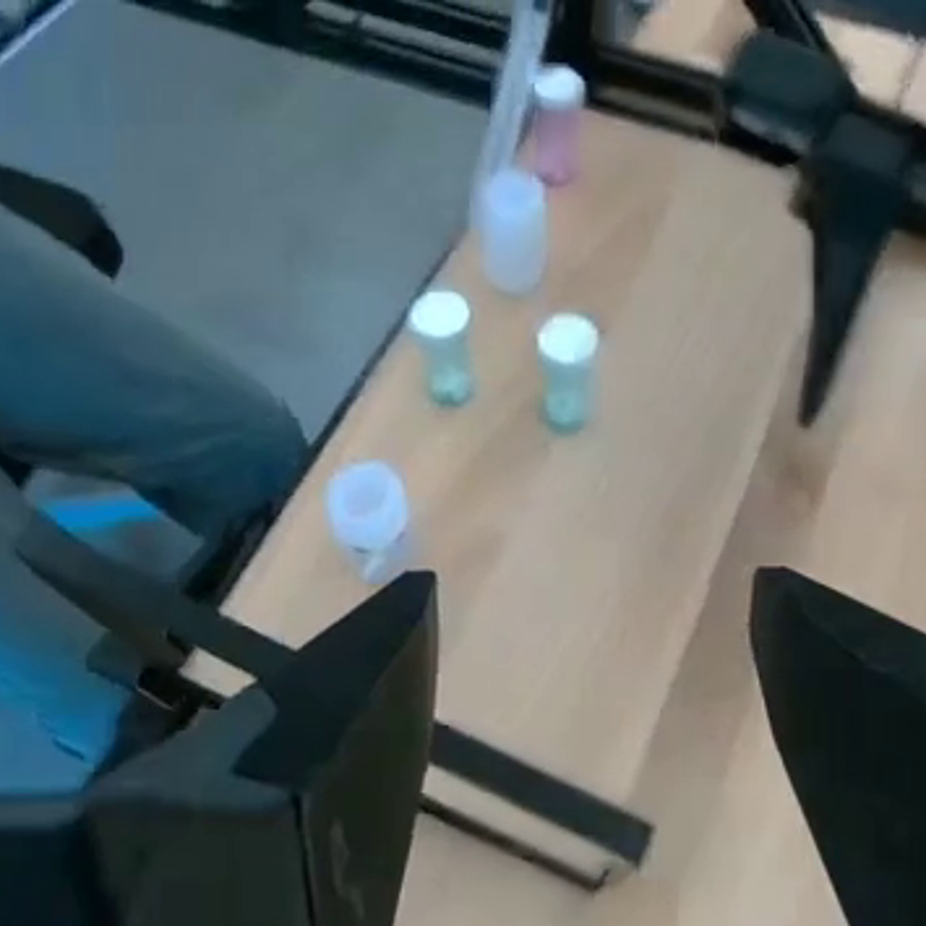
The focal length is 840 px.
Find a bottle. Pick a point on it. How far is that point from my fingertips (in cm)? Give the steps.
Where the fingertips would meet: at (617, 609), depth ≈ 10.9 cm
Bottle: at (559, 87), depth ≈ 46.2 cm
Forward = object depth − fingertip depth = 46.2 − 10.9 = 35.3 cm
Right of the fingertips ≈ 0.2 cm
Down from the fingertips ≈ -22.7 cm
Straight-line distance = √(forward² + right² + down²) = √(35.3² + 0.2² + (-22.7)²) = 42.0 cm
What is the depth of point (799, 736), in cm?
9.6
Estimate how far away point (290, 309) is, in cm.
158.7
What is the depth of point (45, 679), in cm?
74.8
